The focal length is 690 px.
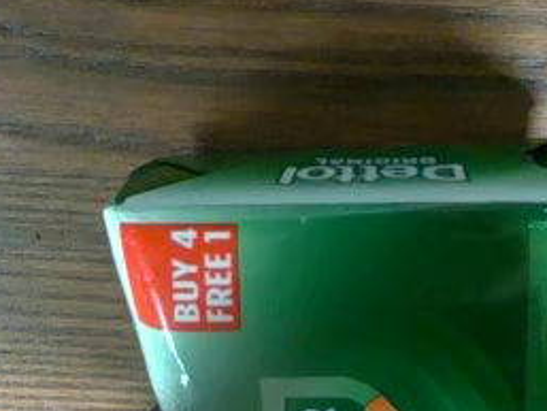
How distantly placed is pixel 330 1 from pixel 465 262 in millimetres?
40

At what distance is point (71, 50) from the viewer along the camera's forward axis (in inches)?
3.66

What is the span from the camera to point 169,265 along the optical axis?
7.0 centimetres

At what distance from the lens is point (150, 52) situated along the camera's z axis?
0.092m

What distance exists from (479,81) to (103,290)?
6.1 cm

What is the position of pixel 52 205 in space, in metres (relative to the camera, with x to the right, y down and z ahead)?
(-0.031, 0.000, 0.100)

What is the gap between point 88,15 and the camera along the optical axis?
9.1 cm

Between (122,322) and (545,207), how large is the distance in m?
0.065

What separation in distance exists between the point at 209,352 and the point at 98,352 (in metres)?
0.040

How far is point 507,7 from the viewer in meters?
0.087

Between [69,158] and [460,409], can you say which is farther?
[69,158]

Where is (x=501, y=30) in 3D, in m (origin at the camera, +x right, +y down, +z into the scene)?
(0.030, -0.023, 0.088)

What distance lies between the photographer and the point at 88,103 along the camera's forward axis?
9.5 cm

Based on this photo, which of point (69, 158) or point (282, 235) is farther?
point (69, 158)

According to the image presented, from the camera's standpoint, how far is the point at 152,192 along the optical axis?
2.95 inches

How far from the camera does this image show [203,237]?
69 millimetres

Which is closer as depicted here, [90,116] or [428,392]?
[428,392]

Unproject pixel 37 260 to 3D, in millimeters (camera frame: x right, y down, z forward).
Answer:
(-33, 8, 103)

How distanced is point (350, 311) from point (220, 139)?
35 millimetres

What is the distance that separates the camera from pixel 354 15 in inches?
3.49

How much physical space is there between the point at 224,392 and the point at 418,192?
29mm
